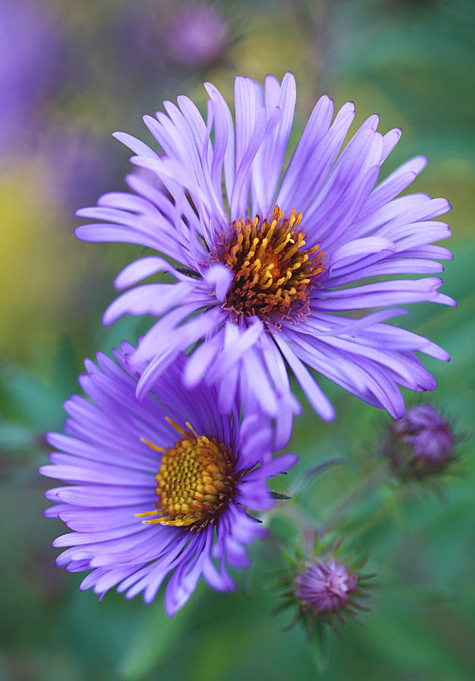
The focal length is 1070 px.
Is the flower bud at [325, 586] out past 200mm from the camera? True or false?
false
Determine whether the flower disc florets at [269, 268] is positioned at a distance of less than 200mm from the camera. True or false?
true
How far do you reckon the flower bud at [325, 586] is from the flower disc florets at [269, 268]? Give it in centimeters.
~3.2cm
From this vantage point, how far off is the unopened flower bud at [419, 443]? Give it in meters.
~0.113m
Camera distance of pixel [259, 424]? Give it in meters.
~0.086m
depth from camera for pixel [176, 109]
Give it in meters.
~0.098m
